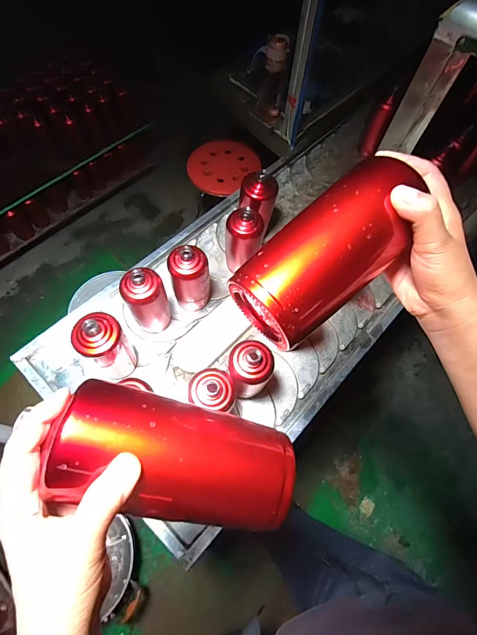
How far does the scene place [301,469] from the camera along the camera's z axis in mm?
1309

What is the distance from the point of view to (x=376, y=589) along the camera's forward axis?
1.297 feet

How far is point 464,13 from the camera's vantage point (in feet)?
2.10

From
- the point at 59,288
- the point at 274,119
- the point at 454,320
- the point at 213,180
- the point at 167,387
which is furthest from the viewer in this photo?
the point at 59,288

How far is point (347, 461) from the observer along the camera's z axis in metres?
1.33

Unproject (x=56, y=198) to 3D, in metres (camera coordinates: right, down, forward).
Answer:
(-0.897, -0.586, 1.658)

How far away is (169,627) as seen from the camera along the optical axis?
1109 millimetres

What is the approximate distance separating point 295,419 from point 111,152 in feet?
5.57

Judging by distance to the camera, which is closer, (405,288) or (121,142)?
(405,288)

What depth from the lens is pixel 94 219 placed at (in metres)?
1.84

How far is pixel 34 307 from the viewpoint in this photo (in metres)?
1.62

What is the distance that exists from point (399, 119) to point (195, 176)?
0.80 meters

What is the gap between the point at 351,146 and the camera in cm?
110.4

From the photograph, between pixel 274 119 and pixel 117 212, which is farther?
pixel 117 212

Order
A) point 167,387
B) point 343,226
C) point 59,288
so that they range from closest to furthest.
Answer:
point 343,226
point 167,387
point 59,288

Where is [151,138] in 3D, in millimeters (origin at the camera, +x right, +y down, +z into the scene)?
(-477, -981, 1843)

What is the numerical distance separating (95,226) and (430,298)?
184.5cm

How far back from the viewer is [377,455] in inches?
51.04

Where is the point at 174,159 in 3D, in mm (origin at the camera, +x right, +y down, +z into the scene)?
(-370, -915, 1940)

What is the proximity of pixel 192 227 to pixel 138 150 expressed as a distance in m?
1.25

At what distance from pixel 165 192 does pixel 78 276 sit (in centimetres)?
71.7

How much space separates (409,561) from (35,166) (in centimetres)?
237.6

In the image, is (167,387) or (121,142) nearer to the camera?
(167,387)
